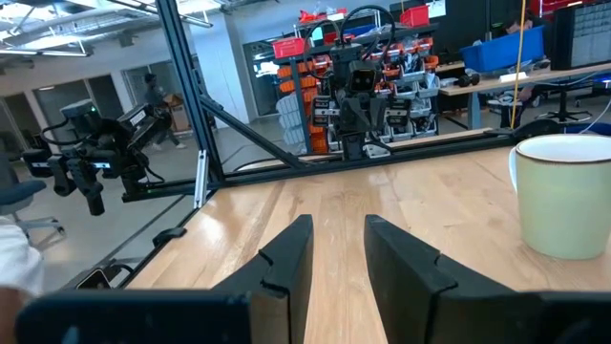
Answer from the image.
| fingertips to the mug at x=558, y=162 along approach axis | 188 millimeters |
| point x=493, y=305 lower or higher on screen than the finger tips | lower |
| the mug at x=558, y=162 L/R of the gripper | right |
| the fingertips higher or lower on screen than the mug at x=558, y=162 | lower |
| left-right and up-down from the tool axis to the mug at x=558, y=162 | 235 millimeters to the right / 39 millimeters down |
